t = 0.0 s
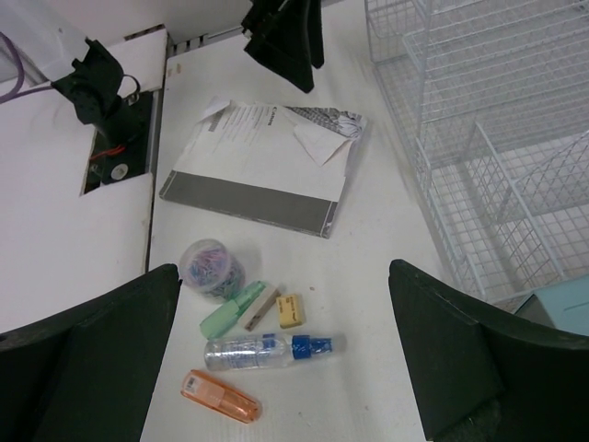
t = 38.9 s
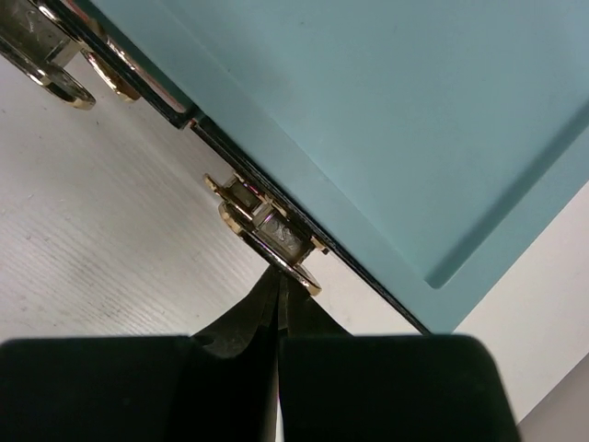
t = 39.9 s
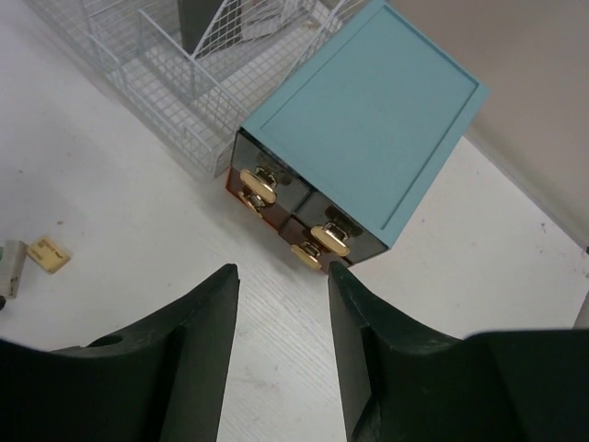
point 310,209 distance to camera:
0.33m
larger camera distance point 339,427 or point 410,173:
Point 339,427
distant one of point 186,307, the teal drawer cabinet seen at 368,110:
The teal drawer cabinet seen at 368,110
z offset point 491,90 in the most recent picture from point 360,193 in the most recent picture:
0.20m
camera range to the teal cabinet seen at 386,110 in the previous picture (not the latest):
0.08m
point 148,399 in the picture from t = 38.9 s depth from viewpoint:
0.03m
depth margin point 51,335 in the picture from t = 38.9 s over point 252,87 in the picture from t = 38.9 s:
0.14m
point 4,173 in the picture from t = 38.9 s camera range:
0.18m
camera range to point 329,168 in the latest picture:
0.31m
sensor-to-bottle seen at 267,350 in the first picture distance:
0.35m
